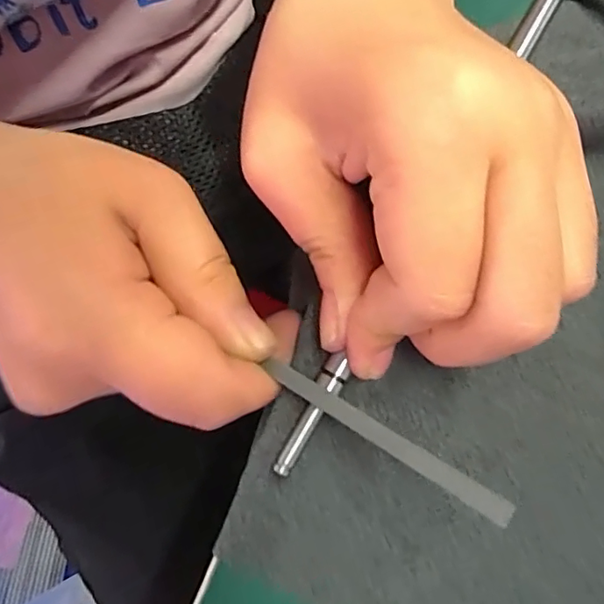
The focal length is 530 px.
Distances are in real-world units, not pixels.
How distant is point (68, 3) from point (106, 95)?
40 millimetres

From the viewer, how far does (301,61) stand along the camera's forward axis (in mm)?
121

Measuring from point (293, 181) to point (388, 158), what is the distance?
0.113ft

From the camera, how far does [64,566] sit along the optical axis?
2.388ft

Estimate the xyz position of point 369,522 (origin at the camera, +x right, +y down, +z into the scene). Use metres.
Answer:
(0.017, 0.055, 0.137)

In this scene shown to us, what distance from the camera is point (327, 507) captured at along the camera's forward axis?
13.9 cm

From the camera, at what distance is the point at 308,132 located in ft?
0.411

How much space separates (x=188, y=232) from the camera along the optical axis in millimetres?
145

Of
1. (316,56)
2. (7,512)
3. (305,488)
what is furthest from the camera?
(7,512)

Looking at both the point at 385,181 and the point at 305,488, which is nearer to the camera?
the point at 385,181

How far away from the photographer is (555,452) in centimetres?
13.5

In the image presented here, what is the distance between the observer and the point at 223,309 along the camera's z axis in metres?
0.143

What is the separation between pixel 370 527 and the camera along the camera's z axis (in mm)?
136

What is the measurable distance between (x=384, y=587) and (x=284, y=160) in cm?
10.6

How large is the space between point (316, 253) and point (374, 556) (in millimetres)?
76

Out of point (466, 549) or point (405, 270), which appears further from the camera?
point (466, 549)

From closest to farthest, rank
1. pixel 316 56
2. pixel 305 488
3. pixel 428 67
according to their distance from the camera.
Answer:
1. pixel 428 67
2. pixel 316 56
3. pixel 305 488

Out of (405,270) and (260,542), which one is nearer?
(405,270)

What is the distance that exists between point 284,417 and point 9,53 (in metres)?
0.203

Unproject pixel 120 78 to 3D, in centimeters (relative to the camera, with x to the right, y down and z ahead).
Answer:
(-8.5, -10.7, 25.7)

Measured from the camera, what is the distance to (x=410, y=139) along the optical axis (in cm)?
9.6

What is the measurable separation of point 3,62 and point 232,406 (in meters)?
0.195

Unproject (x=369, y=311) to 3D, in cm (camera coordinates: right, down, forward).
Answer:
(1.6, 0.2, 12.2)
